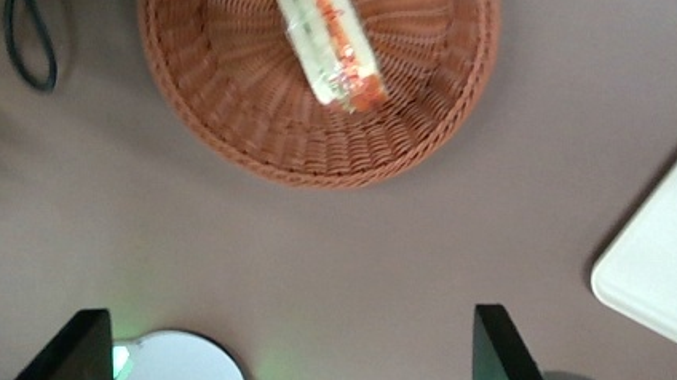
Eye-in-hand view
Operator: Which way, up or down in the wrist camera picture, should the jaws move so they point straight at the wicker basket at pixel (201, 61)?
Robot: up
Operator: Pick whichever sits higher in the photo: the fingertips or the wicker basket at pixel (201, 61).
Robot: the wicker basket at pixel (201, 61)
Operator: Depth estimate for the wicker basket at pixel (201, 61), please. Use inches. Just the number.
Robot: 21.7
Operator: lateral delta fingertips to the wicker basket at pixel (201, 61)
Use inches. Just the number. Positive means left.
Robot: 5.4
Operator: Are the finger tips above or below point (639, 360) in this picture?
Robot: above
